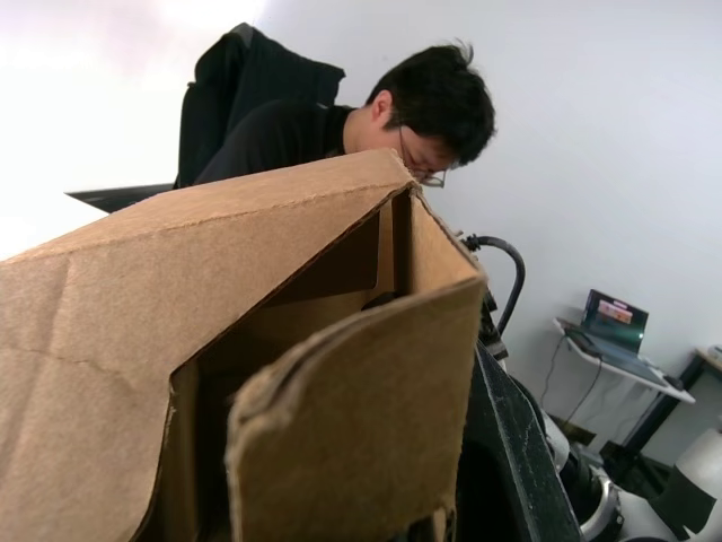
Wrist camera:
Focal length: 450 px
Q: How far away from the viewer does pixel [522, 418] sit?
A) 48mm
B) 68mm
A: B
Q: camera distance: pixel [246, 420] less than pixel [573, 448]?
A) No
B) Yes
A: B
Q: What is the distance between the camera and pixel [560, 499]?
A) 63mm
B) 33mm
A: A
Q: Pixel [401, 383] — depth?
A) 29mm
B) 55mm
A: B
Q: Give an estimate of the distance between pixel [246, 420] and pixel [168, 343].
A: 15mm.
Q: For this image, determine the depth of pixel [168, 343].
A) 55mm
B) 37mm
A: A
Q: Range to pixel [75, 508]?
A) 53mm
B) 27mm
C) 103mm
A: A
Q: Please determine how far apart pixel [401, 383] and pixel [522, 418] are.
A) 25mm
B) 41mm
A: A
